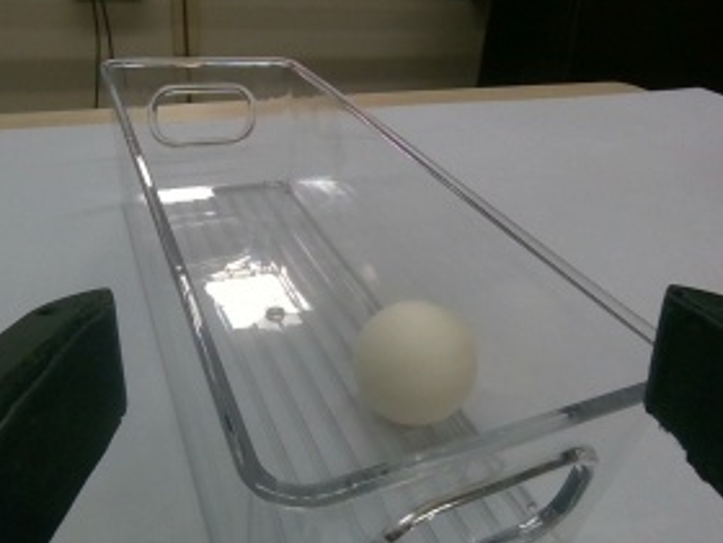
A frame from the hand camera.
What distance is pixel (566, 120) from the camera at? 51.3 centimeters from the camera.
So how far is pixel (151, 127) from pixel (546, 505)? Best guess: 25.9 centimeters.
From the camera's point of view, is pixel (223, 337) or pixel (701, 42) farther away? Pixel (701, 42) is further away.
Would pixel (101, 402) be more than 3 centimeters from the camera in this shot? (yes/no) yes
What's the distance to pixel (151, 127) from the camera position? Roughly 29.5 centimeters.
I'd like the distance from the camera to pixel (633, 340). Pixel (633, 340) sits about 13.5 centimeters away.
